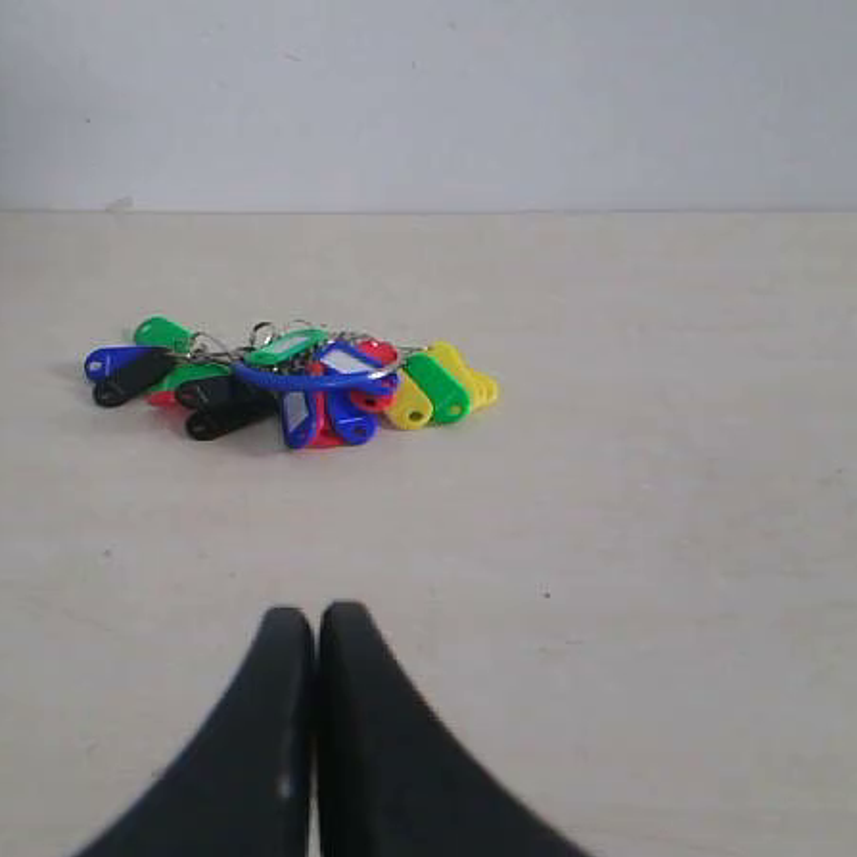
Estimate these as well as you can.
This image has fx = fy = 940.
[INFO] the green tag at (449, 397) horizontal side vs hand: Right
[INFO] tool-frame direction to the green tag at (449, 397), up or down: Down
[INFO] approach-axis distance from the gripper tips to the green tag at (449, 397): 33.0 centimetres
